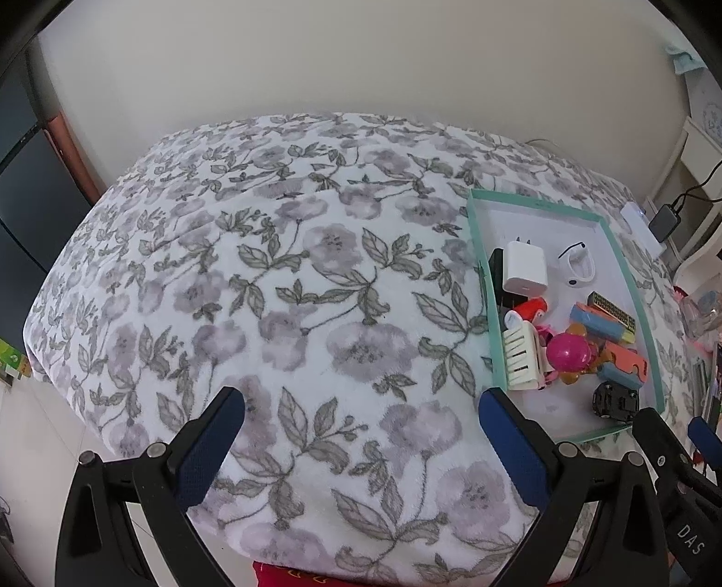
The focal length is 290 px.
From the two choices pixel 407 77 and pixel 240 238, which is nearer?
pixel 240 238

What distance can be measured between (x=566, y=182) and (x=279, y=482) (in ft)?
1.972

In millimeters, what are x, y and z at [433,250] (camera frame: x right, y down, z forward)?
(80, -48, 307)

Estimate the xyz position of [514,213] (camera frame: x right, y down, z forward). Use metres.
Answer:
(0.206, -0.110, 0.333)

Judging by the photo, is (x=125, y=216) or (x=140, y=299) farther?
(x=125, y=216)

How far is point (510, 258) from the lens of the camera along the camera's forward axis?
0.230m

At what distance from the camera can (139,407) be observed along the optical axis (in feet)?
0.709

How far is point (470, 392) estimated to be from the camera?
22.3cm

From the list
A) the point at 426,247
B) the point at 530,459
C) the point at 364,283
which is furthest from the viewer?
the point at 426,247

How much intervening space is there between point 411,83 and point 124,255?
2.005 feet

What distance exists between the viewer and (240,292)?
0.941 ft

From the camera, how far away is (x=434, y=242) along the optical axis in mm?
313

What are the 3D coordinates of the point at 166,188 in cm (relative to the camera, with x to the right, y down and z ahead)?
(-37.5, -20.9, 42.9)

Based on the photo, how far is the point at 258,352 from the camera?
25.0 centimetres

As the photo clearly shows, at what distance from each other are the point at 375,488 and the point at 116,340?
0.346 m

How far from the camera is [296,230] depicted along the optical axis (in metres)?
0.332

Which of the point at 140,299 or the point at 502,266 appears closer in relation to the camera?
the point at 502,266

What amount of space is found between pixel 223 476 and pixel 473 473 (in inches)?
8.30

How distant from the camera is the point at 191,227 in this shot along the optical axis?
0.350 metres

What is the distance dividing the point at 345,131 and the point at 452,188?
9.57 inches

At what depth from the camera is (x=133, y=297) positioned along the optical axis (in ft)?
0.961

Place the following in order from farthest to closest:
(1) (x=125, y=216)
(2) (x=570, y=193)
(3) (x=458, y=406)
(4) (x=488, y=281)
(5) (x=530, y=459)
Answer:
(1) (x=125, y=216) → (2) (x=570, y=193) → (4) (x=488, y=281) → (3) (x=458, y=406) → (5) (x=530, y=459)

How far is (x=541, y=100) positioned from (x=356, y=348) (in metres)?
0.587
